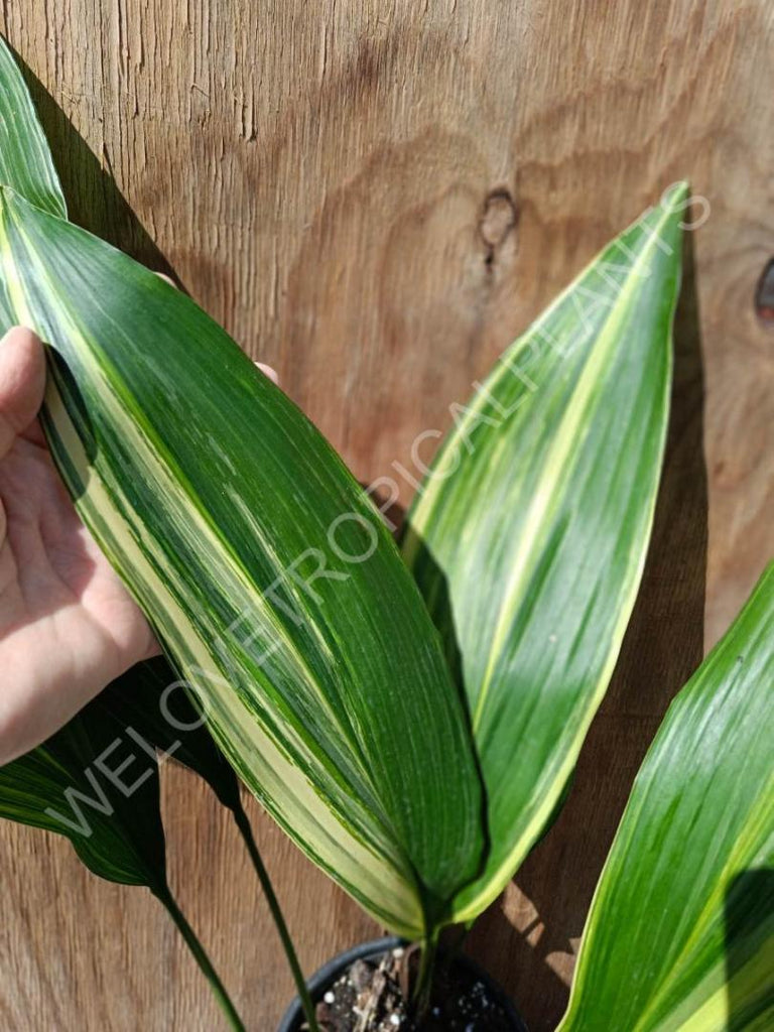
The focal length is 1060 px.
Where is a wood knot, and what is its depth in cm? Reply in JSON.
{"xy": [497, 221], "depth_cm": 36.1}
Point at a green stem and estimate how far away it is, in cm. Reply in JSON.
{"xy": [426, 973], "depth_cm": 37.2}
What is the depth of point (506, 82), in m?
0.345
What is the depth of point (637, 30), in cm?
34.0
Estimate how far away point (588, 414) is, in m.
0.350
